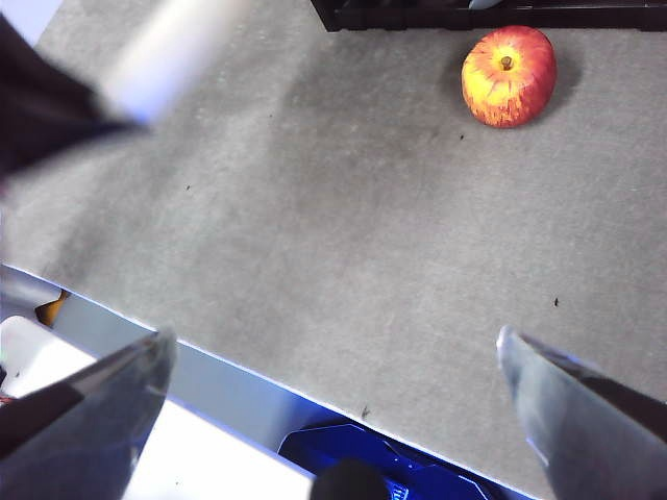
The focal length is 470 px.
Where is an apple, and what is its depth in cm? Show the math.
Pixel: (509, 75)
Opposite edges: (461, 77), (556, 77)
Span in the image = 556 - 461 = 95 px
Physical span: about 6.9 cm
Depth = focal length * physical span / span in the image = 470 * 6.9 / 95 = 34.1 cm
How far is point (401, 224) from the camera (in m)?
0.406
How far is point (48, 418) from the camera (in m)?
0.081
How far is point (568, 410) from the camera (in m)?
0.102
